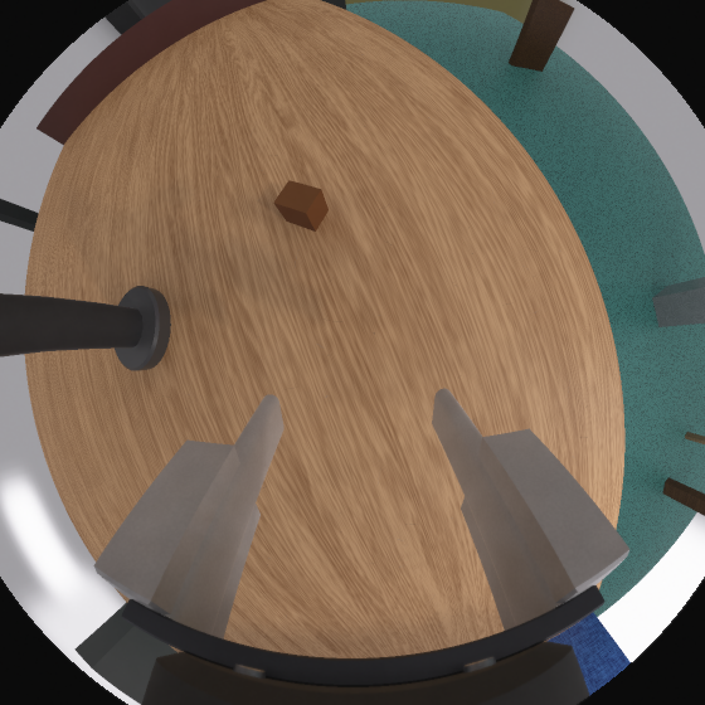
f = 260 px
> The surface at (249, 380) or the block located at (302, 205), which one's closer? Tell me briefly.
The block located at (302, 205), I think.
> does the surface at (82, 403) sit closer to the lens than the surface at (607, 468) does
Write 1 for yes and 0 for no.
0
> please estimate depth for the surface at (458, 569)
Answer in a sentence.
I'd say 0.190 m.
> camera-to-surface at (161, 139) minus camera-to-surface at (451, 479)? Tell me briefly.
Roughly 0.033 m farther from the camera.
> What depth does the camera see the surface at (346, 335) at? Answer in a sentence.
The camera is 0.200 m from the surface at (346, 335).
